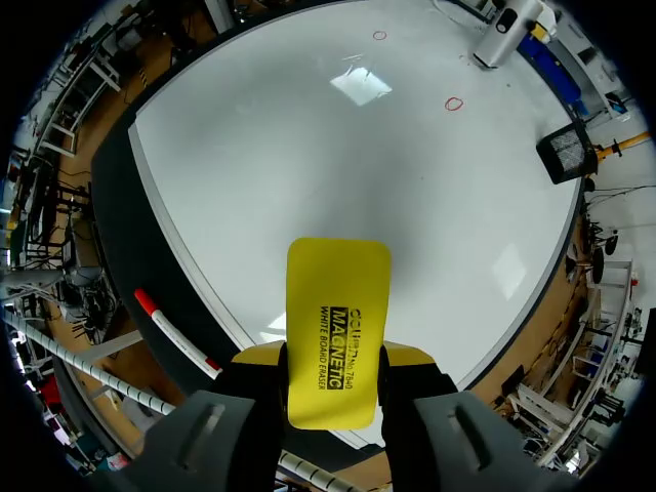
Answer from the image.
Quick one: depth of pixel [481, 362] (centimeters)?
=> approx. 18.5 cm
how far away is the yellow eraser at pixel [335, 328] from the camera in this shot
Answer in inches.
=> approx. 3.8 in
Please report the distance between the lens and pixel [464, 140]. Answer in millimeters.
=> approx. 191 mm
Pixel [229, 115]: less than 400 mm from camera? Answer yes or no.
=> yes
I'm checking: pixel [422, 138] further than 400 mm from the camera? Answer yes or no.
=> no
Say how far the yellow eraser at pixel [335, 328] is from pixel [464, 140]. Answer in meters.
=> approx. 0.240 m
